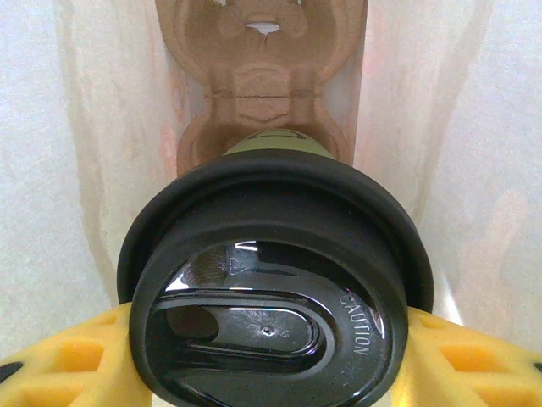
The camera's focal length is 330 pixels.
Distance from camera: which is greater, the brown cardboard cup carrier at (262, 76) or the takeout coffee at (273, 280)? Answer in a sentence. The brown cardboard cup carrier is deeper.
Give me the difference in range between pixel (96, 176) and pixel (345, 342), the first being farther. Tell me briefly. Approximately 0.093 m.
What's the 3D distance the takeout coffee at (273, 280) to pixel (253, 354)? Tell me briefly. Roughly 0.023 m.
Work out how far pixel (337, 239) is from the camera's viewpoint. Tell me briefly. Maybe 0.067 m.
